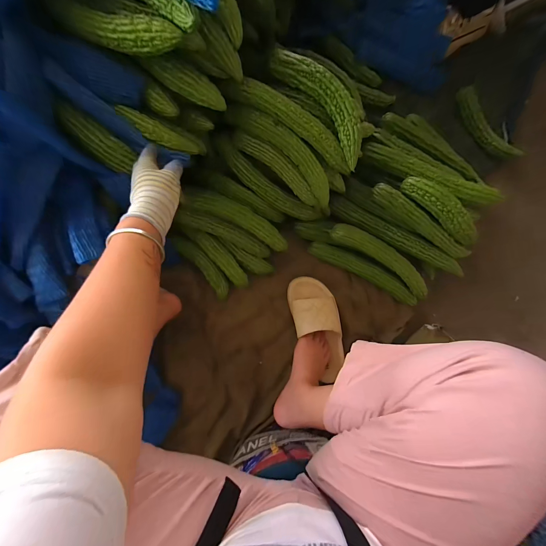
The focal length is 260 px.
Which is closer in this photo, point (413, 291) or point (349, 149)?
point (349, 149)

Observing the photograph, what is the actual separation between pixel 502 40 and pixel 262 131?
2.379 ft

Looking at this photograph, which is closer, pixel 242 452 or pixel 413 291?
pixel 242 452

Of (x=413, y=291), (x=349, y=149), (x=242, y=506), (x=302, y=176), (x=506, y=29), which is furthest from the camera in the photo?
(x=506, y=29)

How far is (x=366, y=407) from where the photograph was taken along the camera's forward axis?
14.81 inches

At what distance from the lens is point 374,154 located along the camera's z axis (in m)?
0.58

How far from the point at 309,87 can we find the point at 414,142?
0.29 metres

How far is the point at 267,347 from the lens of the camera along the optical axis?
627 millimetres

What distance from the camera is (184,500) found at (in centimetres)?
31.3

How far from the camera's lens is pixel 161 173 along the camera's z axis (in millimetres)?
346

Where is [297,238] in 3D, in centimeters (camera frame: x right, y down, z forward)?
(6.0, -8.4, 63.9)

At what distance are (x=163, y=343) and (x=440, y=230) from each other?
0.65 metres

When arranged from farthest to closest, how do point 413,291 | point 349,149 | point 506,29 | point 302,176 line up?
point 506,29 > point 413,291 > point 302,176 > point 349,149

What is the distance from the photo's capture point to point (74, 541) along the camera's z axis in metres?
0.14

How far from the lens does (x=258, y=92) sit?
1.519ft

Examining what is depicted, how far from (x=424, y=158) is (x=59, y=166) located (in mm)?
686

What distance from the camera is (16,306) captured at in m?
0.47

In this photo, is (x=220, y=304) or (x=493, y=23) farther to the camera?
(x=493, y=23)

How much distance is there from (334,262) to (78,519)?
0.57m

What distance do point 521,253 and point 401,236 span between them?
15.00 inches

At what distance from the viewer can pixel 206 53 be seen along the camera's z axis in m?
0.42

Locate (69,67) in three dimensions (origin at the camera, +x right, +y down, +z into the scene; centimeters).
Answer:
(-31.3, -31.5, 40.5)

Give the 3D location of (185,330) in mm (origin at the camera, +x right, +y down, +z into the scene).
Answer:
(-199, 132, 603)
